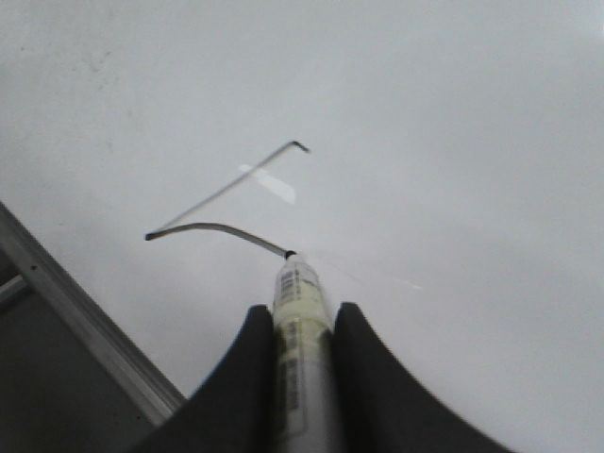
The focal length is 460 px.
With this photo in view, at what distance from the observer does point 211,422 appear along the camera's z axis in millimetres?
69

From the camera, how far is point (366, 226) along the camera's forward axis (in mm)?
180

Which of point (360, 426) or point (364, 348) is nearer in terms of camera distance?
point (360, 426)

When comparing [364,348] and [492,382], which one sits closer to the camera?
[364,348]

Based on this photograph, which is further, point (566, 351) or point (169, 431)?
point (566, 351)

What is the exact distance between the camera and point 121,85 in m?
0.23

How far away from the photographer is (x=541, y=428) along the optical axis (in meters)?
0.15

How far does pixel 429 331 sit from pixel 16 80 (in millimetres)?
259

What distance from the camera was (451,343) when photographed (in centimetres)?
16.0

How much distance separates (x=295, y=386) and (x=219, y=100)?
161mm

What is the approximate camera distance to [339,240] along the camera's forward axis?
18.3cm

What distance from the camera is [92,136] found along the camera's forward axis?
0.773ft

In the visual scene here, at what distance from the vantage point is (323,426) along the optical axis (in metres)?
0.08

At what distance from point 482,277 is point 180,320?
12.8 centimetres

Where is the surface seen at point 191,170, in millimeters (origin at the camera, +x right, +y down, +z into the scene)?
(-53, -21, 214)

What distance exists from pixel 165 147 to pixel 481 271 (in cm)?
15.0

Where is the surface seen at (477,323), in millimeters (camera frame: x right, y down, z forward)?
(59, 36, 159)

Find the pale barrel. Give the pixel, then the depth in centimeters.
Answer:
[300,359], 9.2 centimeters
